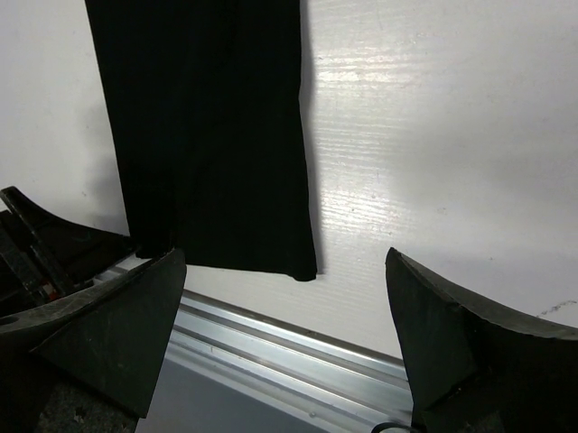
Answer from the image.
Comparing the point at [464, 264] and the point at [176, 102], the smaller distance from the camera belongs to the point at [464, 264].
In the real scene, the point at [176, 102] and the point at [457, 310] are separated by 0.30m, point to point.
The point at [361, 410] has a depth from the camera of 0.29m.
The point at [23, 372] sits 0.06m from the camera.
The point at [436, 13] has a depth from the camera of 0.21m.
